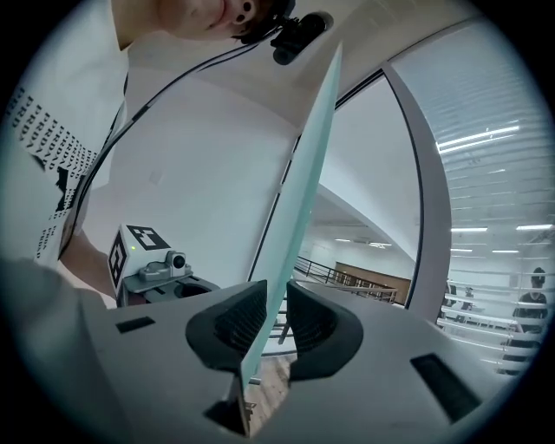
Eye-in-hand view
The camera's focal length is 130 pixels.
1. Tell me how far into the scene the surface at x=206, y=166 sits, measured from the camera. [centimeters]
approximately 80.9 centimetres
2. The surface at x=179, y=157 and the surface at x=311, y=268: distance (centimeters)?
approximately 546.6 centimetres
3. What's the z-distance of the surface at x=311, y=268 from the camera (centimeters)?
approximately 516.2 centimetres
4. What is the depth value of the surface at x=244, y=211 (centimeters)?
approximately 93.5 centimetres
